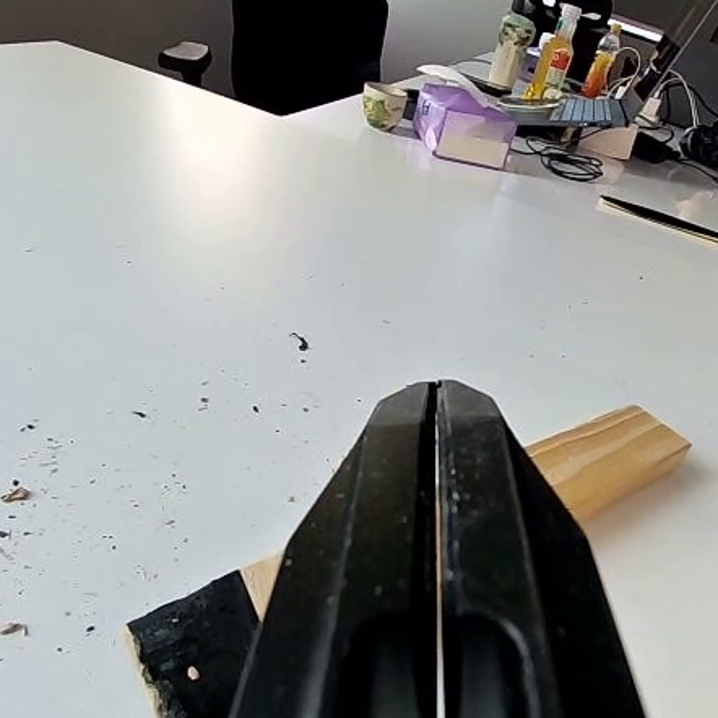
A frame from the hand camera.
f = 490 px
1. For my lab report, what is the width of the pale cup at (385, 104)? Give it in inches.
Approximately 2.1 in
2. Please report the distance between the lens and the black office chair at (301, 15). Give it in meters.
Approximately 1.461 m
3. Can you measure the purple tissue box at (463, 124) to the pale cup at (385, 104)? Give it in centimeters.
Approximately 10.2 cm
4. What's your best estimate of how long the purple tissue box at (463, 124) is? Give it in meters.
Approximately 0.134 m
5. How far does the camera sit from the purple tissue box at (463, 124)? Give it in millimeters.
Approximately 579 mm
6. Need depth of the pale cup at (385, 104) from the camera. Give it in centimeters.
Approximately 60.2 cm
